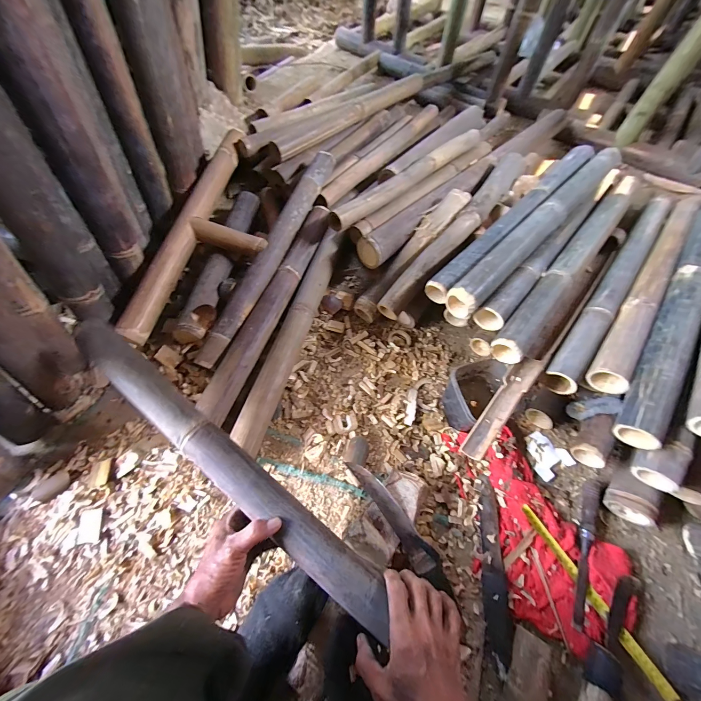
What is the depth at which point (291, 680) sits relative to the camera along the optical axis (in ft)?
1.350

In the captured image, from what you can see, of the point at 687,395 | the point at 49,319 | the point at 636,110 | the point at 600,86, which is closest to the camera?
the point at 687,395

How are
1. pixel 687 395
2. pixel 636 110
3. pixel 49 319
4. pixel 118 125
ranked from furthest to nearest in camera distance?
pixel 636 110, pixel 118 125, pixel 49 319, pixel 687 395

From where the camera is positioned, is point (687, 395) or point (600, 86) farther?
point (600, 86)

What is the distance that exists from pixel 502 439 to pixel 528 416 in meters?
0.096

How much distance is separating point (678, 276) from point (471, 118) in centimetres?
84.2

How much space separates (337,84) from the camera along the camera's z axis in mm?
1193

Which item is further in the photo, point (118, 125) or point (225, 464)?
point (118, 125)

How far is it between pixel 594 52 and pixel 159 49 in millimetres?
1354

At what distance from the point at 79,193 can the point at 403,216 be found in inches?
26.46

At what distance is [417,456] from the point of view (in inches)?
24.12

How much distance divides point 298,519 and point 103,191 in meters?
0.698

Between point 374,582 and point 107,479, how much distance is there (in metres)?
0.499

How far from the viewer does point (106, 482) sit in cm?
55.9

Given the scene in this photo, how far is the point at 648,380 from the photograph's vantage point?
0.491 meters

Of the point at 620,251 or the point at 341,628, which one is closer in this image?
the point at 341,628

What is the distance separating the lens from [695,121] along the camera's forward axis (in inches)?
46.57

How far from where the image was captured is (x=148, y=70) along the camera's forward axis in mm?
630

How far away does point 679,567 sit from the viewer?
541 mm

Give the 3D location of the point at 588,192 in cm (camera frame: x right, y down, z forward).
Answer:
(56.1, -37.2, 73.2)

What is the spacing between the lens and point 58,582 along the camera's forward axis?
0.495 m

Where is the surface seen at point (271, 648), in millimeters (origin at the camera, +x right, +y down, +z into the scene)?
(-106, 403, 420)

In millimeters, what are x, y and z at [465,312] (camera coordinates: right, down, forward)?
(215, -70, 579)
